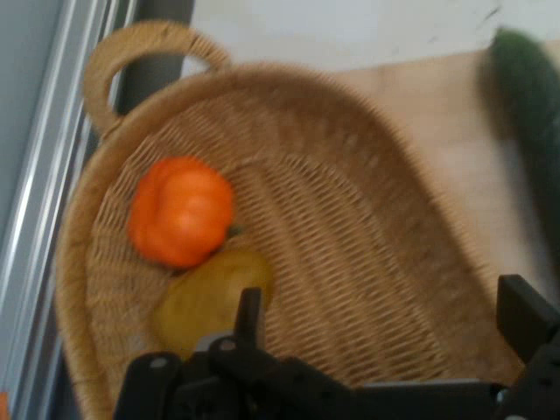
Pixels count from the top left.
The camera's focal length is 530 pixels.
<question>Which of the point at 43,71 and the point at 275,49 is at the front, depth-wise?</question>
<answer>The point at 275,49.</answer>
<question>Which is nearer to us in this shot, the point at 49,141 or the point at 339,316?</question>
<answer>The point at 339,316.</answer>
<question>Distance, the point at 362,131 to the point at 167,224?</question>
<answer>~14.5 cm.</answer>
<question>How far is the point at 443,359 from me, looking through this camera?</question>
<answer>~33.2 cm.</answer>
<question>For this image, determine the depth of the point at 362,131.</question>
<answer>~35.3 cm.</answer>
